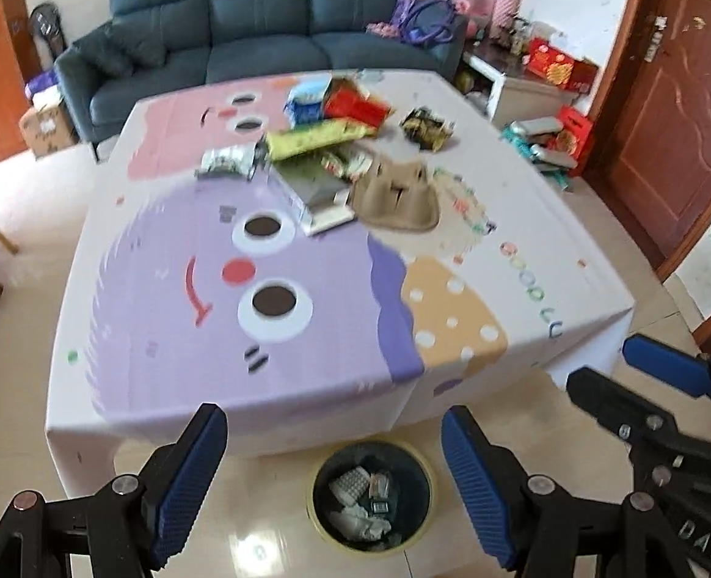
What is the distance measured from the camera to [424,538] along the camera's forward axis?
0.731 metres

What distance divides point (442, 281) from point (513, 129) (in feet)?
5.846

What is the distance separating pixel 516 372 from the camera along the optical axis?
38.6cm

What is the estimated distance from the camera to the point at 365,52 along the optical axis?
169.4cm

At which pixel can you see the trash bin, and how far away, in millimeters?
[374,501], 743 millimeters

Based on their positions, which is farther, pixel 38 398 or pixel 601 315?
pixel 38 398

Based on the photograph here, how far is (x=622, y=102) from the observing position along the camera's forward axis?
5.184 ft

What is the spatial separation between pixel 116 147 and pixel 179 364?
0.433 m

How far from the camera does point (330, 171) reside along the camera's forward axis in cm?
42.9

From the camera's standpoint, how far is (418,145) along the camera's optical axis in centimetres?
51.9

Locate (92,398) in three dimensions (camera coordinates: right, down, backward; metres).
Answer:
(-0.221, 0.090, -0.252)

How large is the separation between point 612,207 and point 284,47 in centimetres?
203.1

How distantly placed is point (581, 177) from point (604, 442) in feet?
5.364

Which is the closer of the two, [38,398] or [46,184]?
[38,398]

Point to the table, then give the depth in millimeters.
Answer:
(203, 366), 285 millimeters

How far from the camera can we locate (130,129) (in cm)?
52.8

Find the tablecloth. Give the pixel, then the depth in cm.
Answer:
[175,314], 31.2 cm

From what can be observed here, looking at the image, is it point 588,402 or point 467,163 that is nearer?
point 588,402

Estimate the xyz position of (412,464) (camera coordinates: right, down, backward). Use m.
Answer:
(0.110, 0.329, -0.656)

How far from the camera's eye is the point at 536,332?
338 millimetres
